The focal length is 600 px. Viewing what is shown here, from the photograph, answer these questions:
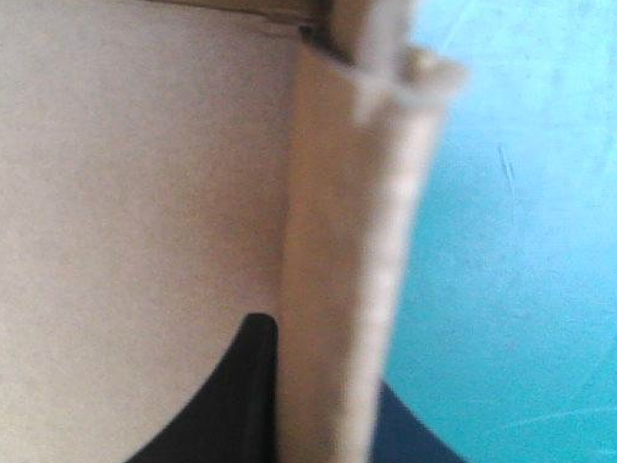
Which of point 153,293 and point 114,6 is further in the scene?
point 153,293

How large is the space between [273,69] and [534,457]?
0.128 metres

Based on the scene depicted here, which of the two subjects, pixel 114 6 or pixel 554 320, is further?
pixel 554 320

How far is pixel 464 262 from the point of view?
0.509 feet

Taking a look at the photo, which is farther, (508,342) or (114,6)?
(508,342)

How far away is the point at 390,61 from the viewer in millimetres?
138

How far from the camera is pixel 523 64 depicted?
0.453ft

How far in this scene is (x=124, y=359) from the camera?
0.166 meters

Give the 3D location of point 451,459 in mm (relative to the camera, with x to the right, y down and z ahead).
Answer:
(17, 27, 74)

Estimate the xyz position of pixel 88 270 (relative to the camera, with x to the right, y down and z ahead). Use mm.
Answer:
(-57, 10, 157)

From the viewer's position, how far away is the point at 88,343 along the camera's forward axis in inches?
6.48

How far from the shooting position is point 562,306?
15.8 centimetres

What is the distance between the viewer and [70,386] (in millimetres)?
169

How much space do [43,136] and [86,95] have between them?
0.015 meters

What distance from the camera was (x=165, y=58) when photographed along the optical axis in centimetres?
13.9

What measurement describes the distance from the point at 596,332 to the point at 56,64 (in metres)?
0.150

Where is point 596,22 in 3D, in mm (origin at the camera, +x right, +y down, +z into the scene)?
(64, -46, 135)

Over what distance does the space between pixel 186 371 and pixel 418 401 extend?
0.210 ft

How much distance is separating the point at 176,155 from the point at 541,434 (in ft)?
0.406

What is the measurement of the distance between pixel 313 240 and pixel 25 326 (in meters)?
0.082

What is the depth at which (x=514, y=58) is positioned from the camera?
0.452 ft
